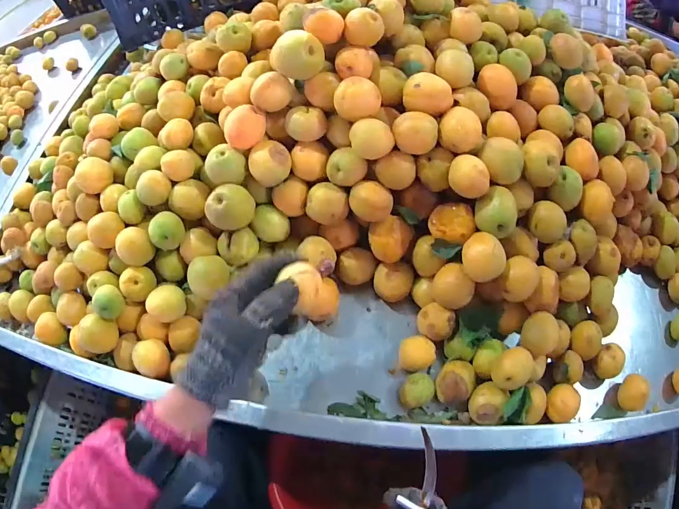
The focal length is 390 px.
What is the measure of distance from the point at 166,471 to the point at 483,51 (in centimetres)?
57.2

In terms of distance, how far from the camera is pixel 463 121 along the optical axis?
0.39 metres

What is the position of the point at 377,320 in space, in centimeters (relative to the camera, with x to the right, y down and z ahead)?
(4.9, 8.2, 48.3)

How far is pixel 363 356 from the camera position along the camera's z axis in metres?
0.46

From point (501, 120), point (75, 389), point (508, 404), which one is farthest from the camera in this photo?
point (75, 389)

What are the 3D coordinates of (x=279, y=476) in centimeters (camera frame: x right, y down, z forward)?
(-7.9, 34.7, 53.7)

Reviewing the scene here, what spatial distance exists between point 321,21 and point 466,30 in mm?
193

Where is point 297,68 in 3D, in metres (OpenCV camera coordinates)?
(-0.040, -0.205, 0.398)

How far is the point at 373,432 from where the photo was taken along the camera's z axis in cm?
36.9

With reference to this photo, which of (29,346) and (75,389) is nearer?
(29,346)

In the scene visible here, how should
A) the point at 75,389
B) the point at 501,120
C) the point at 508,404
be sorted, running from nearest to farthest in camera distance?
the point at 508,404 < the point at 501,120 < the point at 75,389

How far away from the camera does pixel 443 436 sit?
34.3cm

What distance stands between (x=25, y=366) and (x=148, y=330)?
747 millimetres

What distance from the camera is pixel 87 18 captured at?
0.96 meters

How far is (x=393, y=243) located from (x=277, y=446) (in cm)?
38.7

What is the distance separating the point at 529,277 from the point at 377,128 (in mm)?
228

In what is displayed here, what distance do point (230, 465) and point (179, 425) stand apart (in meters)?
0.15

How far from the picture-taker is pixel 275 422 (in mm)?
374

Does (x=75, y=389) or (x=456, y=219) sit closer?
(x=456, y=219)

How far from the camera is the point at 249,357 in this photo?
294mm

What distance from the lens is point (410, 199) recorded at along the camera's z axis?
442 millimetres

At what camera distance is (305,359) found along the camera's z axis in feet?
1.51
